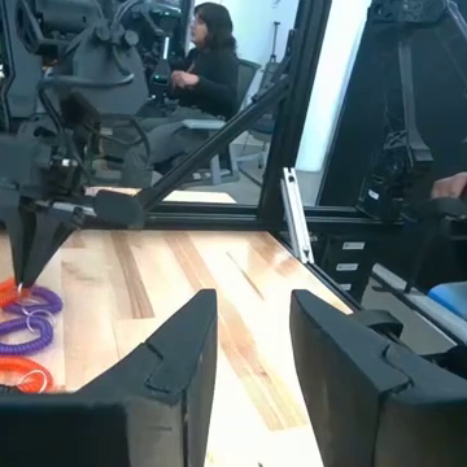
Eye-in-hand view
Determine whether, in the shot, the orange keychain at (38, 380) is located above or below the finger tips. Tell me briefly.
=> In the shot, the orange keychain at (38, 380) is below the finger tips.
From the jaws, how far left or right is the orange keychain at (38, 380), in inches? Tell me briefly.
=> Measured left/right from the fingertips, the orange keychain at (38, 380) sits 5.8 inches left.
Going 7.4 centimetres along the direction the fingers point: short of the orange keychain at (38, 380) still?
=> yes
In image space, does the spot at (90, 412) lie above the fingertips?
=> No.
